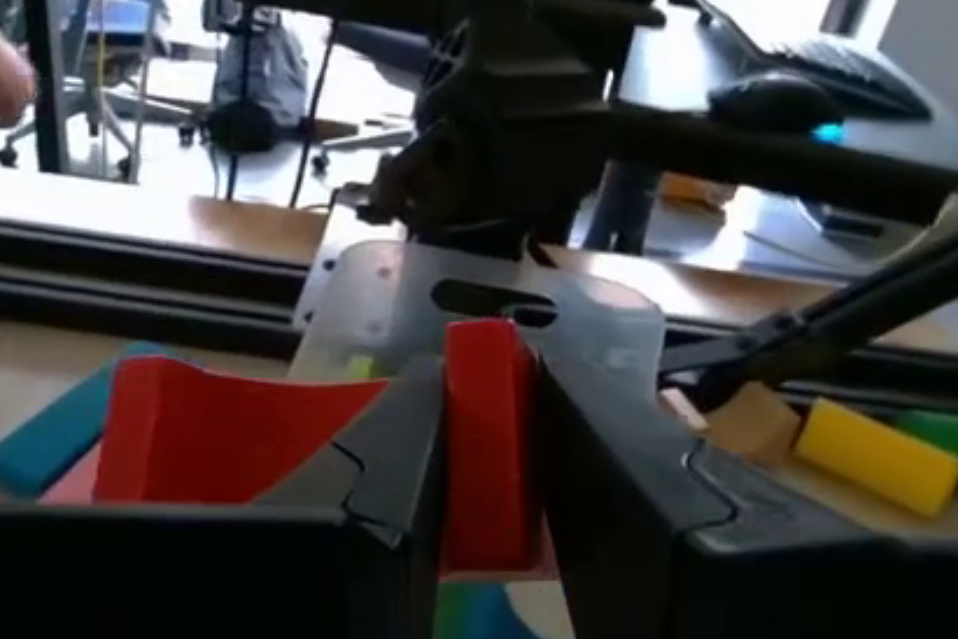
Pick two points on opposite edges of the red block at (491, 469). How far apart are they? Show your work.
Actual size ≈ 2.8 cm
Edge pixels: (491, 320), (491, 570)
Apparent size = 570 − 320 = 250 px
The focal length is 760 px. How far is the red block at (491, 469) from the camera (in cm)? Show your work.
Distance = focal length × actual size ÷ apparent size = 760 × 2.8 ÷ 250 = 8.5 cm
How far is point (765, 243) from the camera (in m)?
2.592
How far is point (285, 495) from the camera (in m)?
0.061
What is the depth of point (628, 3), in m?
0.644
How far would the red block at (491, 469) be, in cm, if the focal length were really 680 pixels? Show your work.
Distance = focal length × actual size ÷ apparent size = 680 × 2.8 ÷ 250 = 7.6 cm
